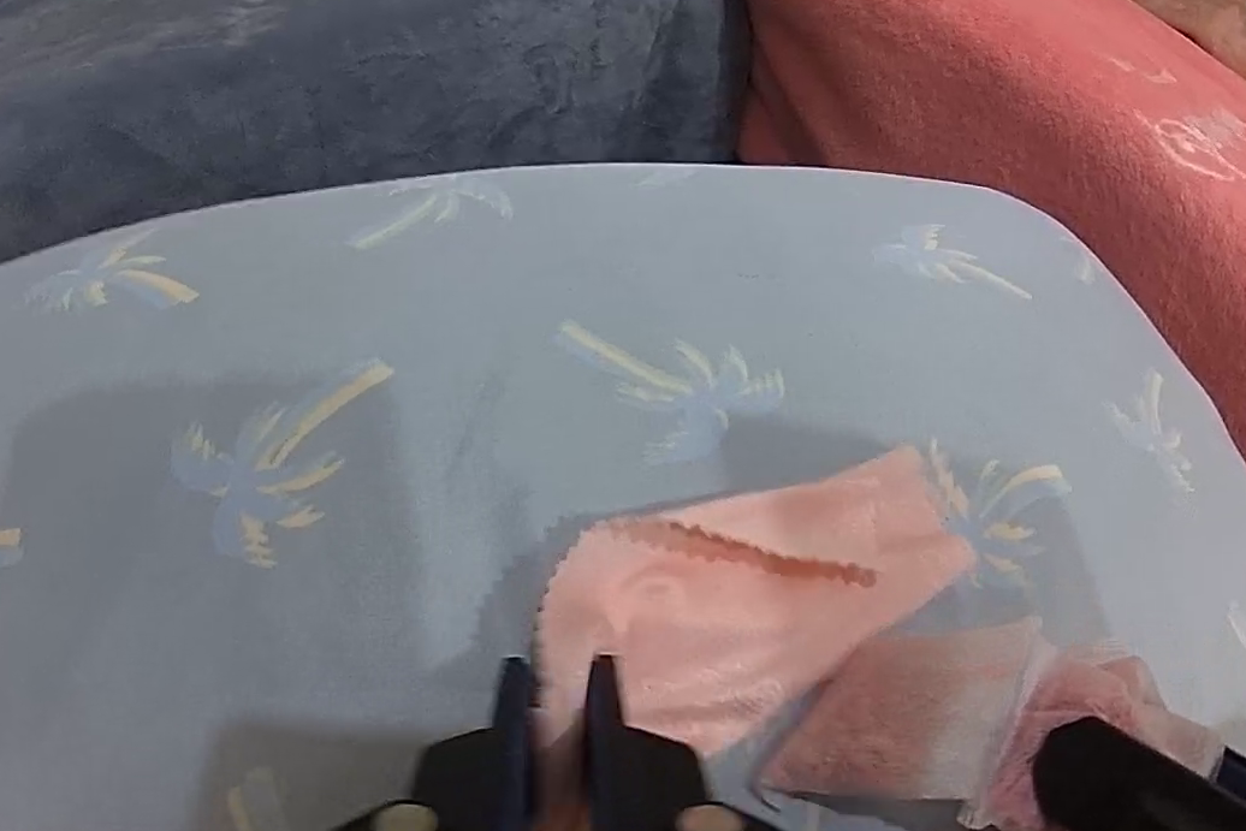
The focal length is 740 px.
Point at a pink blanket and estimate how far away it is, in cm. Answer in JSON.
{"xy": [920, 41], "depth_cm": 32.2}
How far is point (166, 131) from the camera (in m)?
0.272
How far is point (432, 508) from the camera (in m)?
0.141
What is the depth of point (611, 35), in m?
0.394
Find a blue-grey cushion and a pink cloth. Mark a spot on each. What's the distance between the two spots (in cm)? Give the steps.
Blue-grey cushion: at (332, 36), depth: about 31.1 cm
Pink cloth: at (733, 606), depth: about 13.1 cm
Gap across the image: about 29.4 cm
Depth gap = 31.1 - 13.1 = 18.0 cm
Total distance = sqrt(gap across the image^2 + depth gap^2) = sqrt(29.4^2 + 18.0^2) = 34.5 cm
